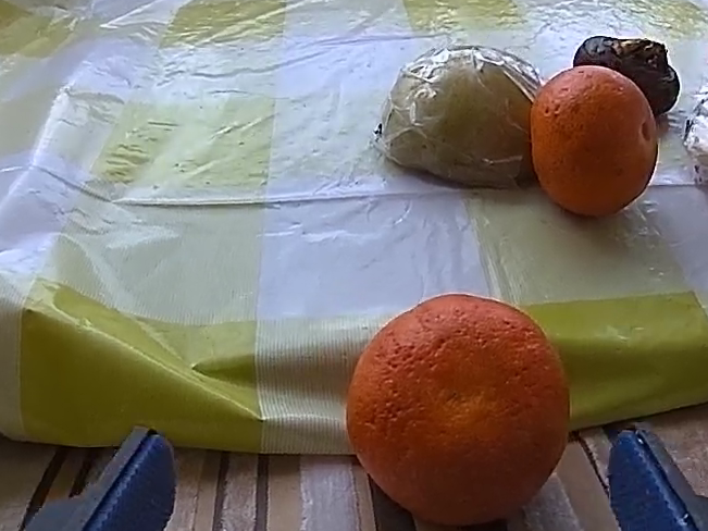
- viewer distance to the dark fruit at (642, 60): 22.4 centimetres
- gripper opening for the orange at (455, 414): 4.2 centimetres
- farther item, the yellow-green checked plastic cloth vs the orange at (455, 414): The yellow-green checked plastic cloth
- the yellow-green checked plastic cloth at (56, 173) distance from the orange at (455, 414): 13.8 centimetres
